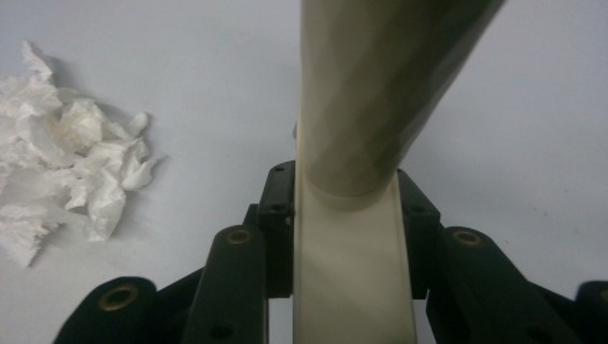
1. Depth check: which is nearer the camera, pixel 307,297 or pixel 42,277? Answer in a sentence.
In the comparison between pixel 307,297 and pixel 42,277, the closer to the camera is pixel 307,297.
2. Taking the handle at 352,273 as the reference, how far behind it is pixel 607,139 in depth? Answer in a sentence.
Pixel 607,139 is more remote from the camera than the handle at 352,273 by 10 cm.
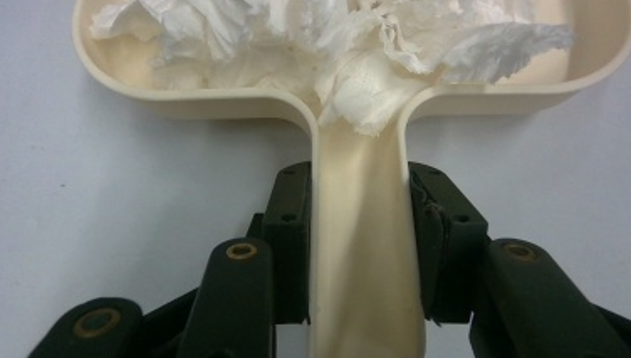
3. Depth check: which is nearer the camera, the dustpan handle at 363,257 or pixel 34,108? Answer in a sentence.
In the comparison between the dustpan handle at 363,257 and pixel 34,108, the closer to the camera is the dustpan handle at 363,257.
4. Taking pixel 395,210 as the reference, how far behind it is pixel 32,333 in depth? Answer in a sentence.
Pixel 32,333 is more remote from the camera than pixel 395,210 by 4 cm.
